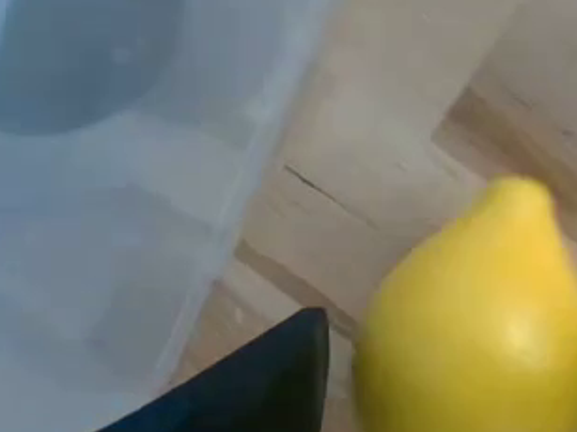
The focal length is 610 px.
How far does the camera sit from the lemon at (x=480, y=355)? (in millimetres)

Roughly 89 mm from the viewpoint.

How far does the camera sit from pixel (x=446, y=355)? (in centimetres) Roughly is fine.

It's 9 cm away.

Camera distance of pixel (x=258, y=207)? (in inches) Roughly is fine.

I'd say 5 in.

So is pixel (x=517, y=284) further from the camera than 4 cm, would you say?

Yep.

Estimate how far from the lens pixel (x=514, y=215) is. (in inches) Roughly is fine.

It's 4 in away.

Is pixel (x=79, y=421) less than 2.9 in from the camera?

Nope.

